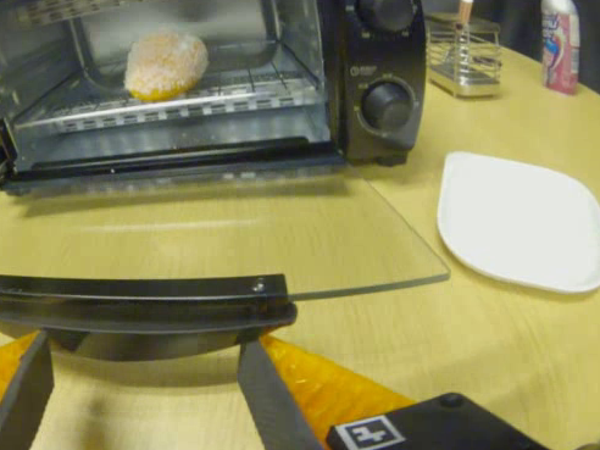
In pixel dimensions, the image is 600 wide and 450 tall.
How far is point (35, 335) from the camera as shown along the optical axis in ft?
0.38

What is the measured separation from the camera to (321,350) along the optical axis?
0.19m

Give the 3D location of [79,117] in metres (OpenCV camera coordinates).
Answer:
(-0.177, -0.102, 0.281)

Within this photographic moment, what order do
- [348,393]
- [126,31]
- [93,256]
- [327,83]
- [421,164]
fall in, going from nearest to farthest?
[348,393], [93,256], [327,83], [421,164], [126,31]

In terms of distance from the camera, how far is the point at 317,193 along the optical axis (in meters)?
0.28

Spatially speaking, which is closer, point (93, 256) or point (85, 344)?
point (85, 344)

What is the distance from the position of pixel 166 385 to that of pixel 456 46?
488 mm

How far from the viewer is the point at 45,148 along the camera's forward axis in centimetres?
27.4

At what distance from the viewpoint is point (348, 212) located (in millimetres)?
269

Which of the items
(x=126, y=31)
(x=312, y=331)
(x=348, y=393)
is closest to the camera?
(x=348, y=393)

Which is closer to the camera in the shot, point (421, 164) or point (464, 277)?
point (464, 277)

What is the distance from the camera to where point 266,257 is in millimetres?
234

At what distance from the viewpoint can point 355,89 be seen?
9.95 inches

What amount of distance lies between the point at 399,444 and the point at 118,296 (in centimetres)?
10.0

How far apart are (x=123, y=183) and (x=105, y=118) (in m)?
0.07

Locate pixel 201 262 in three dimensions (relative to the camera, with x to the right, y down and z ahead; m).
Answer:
(-0.056, 0.026, 0.228)

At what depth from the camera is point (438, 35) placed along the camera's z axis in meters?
0.46

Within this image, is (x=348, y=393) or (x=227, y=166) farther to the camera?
(x=227, y=166)

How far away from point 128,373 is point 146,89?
206 millimetres

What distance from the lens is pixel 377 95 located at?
0.832 feet

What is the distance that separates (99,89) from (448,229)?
400 mm

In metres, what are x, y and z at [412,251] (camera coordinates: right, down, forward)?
(0.072, 0.020, 0.243)

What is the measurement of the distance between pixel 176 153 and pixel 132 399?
197mm
